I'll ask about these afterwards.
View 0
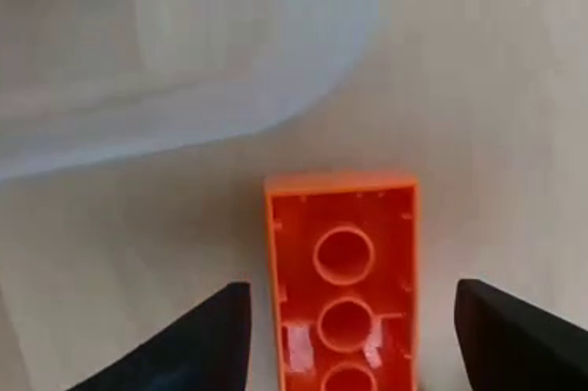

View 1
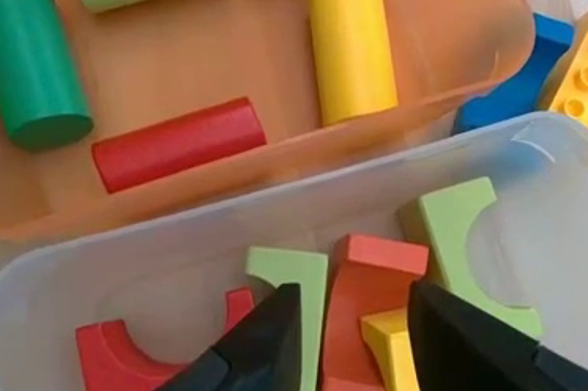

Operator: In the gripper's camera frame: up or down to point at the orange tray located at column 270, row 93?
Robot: up
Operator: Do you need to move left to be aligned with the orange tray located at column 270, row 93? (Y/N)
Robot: Y
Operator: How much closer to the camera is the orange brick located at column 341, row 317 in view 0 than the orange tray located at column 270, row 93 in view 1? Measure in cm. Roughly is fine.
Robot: 10
